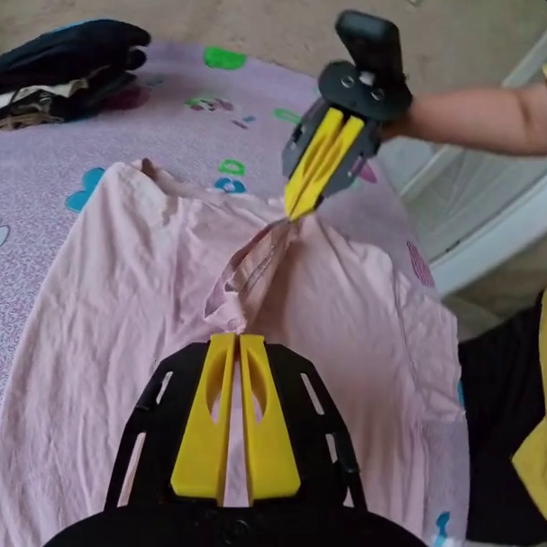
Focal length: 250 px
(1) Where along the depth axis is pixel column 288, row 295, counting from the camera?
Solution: 28.0 centimeters
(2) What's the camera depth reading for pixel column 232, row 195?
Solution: 35.8 centimeters
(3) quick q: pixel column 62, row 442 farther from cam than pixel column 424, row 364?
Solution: No
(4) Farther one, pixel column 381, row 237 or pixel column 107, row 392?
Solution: Pixel column 381, row 237
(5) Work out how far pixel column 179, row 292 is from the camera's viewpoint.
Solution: 23.5 centimeters
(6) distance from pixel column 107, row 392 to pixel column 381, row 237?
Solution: 48.6 centimeters
